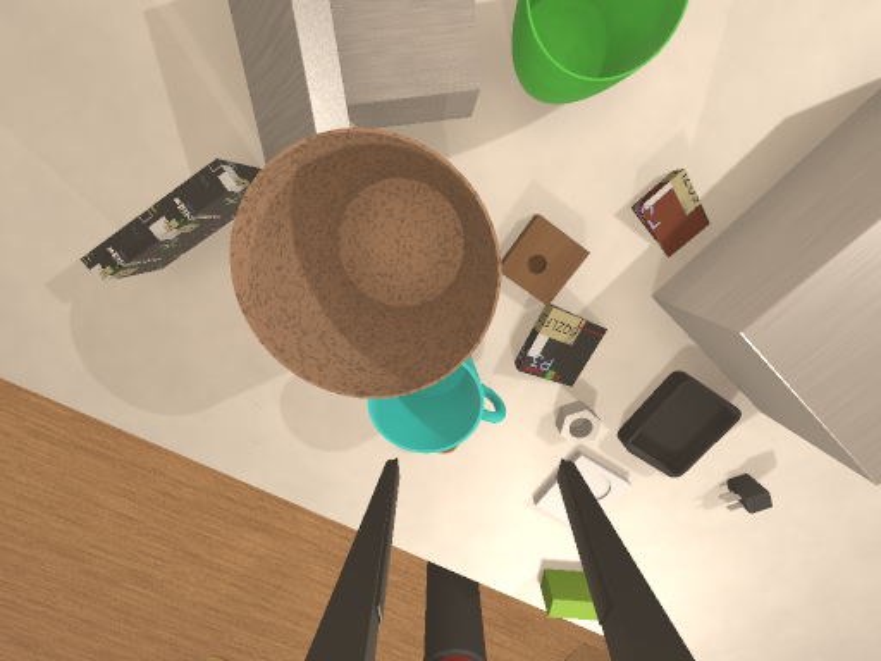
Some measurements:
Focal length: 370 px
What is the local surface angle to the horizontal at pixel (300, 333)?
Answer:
90°
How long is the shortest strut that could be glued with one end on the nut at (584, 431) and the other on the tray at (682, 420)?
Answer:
34mm
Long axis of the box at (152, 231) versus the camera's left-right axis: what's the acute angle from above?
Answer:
31°
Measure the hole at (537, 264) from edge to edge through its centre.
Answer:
18mm
